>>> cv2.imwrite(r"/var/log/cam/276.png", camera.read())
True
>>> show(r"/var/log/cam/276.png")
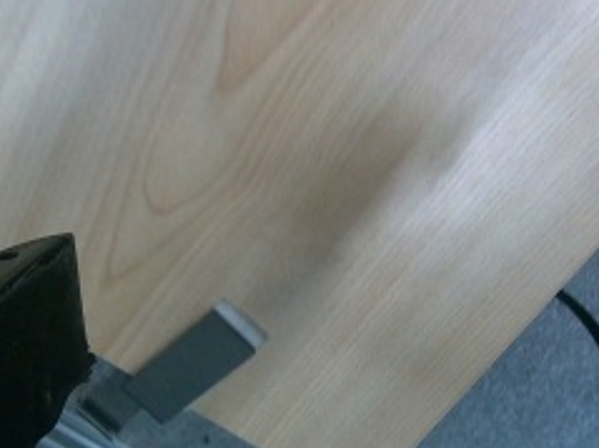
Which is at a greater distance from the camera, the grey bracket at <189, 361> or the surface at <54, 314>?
the grey bracket at <189, 361>
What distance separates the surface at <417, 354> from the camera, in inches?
about 7.0 inches
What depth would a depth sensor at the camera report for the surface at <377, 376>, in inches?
about 7.1 inches
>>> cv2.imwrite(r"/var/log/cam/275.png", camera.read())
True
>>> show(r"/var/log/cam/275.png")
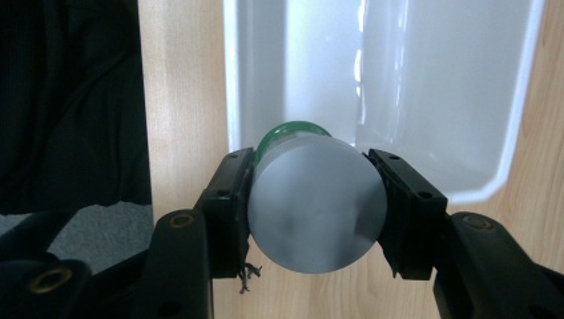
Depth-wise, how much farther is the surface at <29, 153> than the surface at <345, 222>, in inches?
about 8.0 inches
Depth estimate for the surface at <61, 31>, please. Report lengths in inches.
about 10.9 inches
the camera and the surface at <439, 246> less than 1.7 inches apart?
no
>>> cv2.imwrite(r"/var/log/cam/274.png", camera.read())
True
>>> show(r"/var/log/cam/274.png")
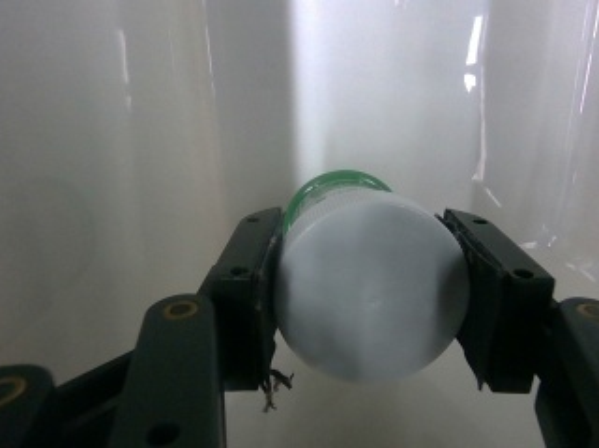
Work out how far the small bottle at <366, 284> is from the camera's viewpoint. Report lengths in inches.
about 3.2 inches
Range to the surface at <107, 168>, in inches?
about 6.8 inches
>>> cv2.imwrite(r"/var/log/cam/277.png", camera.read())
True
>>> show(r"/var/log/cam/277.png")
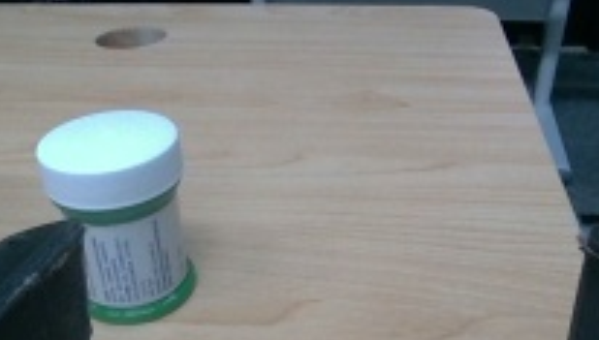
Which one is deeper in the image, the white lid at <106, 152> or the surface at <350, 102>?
the surface at <350, 102>
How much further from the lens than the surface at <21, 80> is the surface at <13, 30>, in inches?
about 3.3 inches
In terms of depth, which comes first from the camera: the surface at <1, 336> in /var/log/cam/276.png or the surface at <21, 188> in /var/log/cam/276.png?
the surface at <1, 336> in /var/log/cam/276.png
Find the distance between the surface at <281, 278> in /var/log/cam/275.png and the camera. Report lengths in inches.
about 12.8 inches
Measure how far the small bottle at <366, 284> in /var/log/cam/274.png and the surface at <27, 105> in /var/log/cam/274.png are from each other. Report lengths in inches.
about 6.3 inches
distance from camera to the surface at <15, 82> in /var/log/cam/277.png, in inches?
about 14.4 inches
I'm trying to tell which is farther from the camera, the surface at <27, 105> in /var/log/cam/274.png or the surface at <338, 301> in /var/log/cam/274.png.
the surface at <27, 105> in /var/log/cam/274.png
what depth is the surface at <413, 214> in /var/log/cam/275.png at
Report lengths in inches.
about 2.9 inches
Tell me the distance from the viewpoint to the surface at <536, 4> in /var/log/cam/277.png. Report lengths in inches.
about 52.7 inches
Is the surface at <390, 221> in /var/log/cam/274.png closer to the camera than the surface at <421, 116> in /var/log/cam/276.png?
yes
